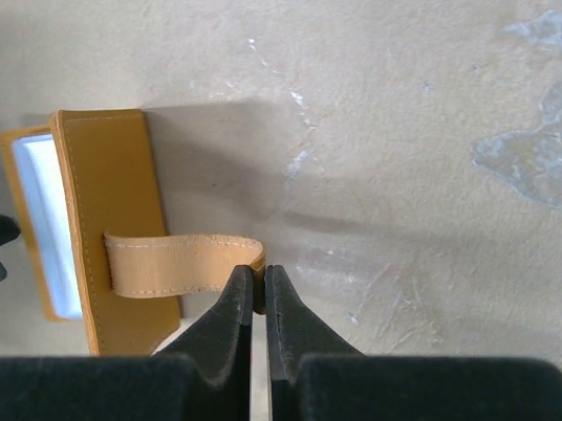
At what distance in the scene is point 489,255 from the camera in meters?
0.16

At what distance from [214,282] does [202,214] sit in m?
0.05

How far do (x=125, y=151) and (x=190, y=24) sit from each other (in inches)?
2.25

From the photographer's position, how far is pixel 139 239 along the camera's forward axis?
158 mm

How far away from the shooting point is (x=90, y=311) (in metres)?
0.16

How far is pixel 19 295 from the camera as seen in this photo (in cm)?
27.8

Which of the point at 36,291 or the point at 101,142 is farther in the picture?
the point at 36,291

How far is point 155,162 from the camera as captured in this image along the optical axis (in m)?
0.21

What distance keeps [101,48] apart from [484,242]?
178mm

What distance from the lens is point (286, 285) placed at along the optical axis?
0.12 meters

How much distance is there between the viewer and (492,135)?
0.485 feet

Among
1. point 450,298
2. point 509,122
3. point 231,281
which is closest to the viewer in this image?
point 231,281

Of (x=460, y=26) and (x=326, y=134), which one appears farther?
(x=326, y=134)

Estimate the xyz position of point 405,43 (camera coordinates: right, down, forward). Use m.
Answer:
(0.040, -0.055, 0.152)

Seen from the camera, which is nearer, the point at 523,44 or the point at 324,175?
the point at 523,44

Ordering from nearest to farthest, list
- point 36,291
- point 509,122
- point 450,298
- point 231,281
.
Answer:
point 231,281
point 509,122
point 450,298
point 36,291

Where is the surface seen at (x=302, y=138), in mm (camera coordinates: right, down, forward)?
(8, -27, 175)

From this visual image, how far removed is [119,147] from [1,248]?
0.492 feet

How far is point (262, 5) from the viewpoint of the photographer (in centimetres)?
16.9

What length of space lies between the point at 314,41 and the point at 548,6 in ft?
0.23

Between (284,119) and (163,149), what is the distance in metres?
0.06

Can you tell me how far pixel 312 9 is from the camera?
0.16 meters

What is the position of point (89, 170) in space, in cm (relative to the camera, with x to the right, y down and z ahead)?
(-7.0, -1.5, 16.3)
